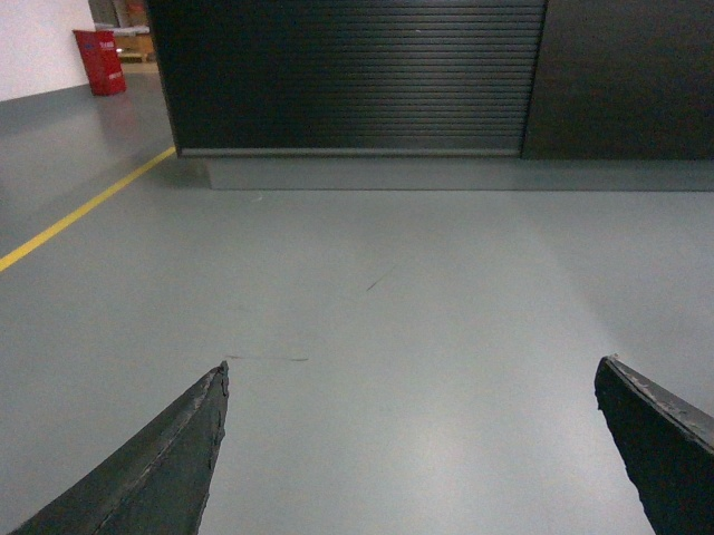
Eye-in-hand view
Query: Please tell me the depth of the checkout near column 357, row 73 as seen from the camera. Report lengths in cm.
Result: 159.6 cm
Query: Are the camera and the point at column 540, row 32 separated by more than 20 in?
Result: yes
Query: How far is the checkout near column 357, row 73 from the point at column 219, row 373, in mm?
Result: 1674 mm
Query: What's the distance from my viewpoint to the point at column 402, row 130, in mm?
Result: 1701 mm
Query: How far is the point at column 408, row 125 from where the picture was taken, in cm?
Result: 168.9 cm
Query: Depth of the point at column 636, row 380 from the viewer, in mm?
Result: 87 mm
